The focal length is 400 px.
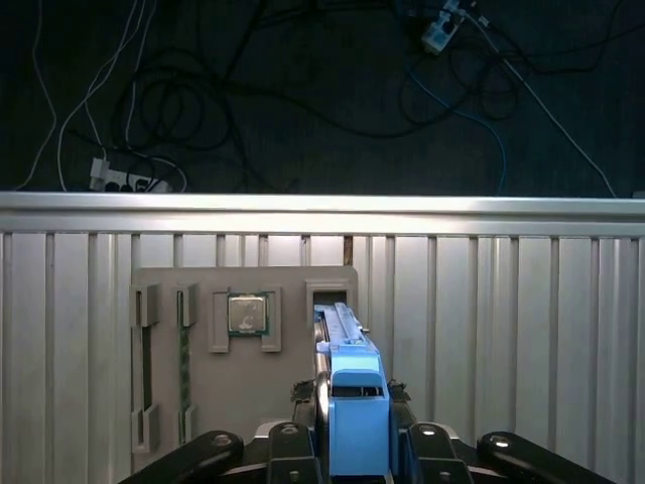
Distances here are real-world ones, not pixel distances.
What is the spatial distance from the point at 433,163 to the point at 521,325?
90.8 centimetres

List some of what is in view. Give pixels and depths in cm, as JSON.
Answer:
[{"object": "disk", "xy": [343, 338], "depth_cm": 17.1}, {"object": "green memory stick", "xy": [184, 352], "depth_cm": 34.8}, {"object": "grey holder", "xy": [242, 403], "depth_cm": 36.4}, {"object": "ribbed metal counter", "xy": [504, 333], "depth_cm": 37.6}, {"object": "dark floor", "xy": [323, 81], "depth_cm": 119.4}, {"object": "chip", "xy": [247, 314], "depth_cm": 35.1}]

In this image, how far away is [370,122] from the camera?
1.202 meters

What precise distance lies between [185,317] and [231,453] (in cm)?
25.6

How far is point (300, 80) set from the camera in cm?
119.2

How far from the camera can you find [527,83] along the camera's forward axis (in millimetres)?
1216

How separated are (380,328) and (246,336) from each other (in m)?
0.124

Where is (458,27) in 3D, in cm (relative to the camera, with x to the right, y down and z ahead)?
(41.2, -66.5, 120.0)

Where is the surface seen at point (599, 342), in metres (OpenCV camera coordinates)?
(0.266, 0.092, 0.379)

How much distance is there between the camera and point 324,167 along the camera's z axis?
1.199 m

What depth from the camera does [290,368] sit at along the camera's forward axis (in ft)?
1.192

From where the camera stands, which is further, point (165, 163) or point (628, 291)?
point (165, 163)

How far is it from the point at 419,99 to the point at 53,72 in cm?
111.0

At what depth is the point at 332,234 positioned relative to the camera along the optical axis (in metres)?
0.375

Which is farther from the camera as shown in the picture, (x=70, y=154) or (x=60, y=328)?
(x=70, y=154)

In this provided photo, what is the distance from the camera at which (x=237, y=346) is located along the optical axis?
0.363 meters

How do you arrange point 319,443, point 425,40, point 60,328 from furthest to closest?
point 425,40 → point 60,328 → point 319,443

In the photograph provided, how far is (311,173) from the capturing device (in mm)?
1198
